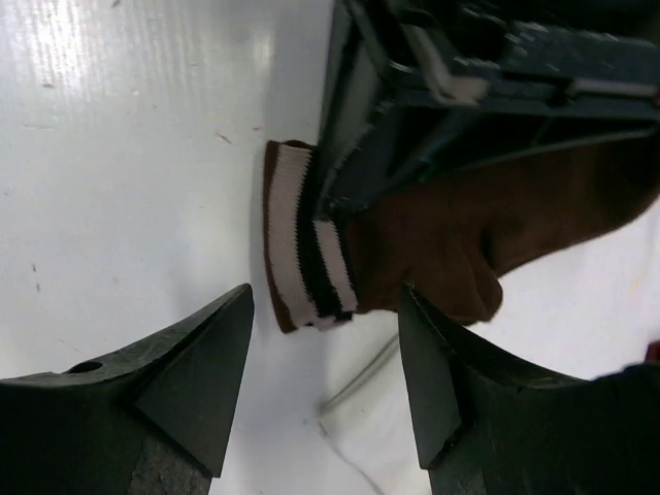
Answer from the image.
Question: Left or right of the gripper: the fabric at 457,231?
Answer: right

Question: Report the distance the fabric at 457,231 lies ahead of the fingertips along the gripper's heading. [inches] Just the number.
Answer: 2.2

